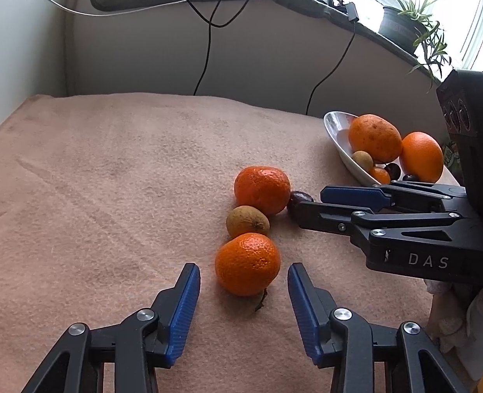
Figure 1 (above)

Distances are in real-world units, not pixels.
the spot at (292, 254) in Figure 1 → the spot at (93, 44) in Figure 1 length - 17.8 inches.
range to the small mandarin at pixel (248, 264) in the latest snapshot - 4.5 inches.
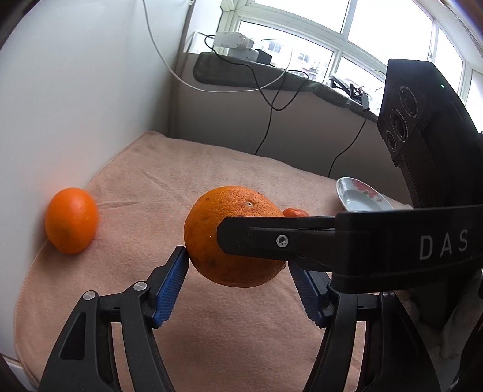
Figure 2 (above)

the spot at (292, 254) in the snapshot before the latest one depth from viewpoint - 6.3 inches.
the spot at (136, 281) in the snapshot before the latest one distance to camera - 4.7 inches.
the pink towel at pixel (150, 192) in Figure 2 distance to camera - 9.2 inches.
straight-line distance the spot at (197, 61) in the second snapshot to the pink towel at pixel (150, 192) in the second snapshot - 14.2 inches.
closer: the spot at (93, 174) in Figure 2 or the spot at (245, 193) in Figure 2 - The spot at (245, 193) in Figure 2.
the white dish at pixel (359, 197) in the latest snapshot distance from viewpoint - 13.7 inches.
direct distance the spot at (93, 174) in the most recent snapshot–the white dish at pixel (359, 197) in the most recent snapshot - 19.3 inches.
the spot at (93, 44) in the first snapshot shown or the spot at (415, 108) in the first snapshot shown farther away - The spot at (415, 108) in the first snapshot shown.
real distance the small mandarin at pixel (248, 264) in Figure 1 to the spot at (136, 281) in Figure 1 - 2.5 inches.
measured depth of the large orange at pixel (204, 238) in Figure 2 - 4.0 inches.
